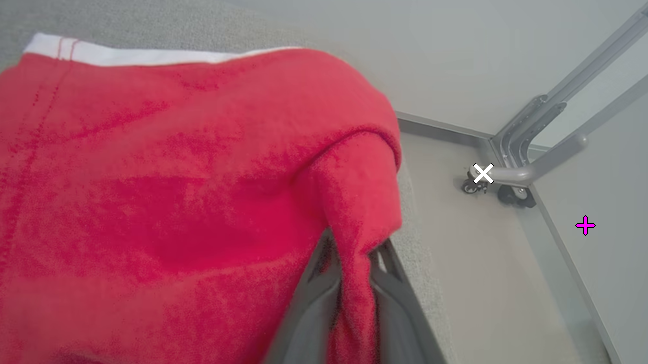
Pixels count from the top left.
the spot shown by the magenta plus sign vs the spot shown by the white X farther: spot shown by the white X
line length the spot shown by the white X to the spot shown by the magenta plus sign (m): 0.244
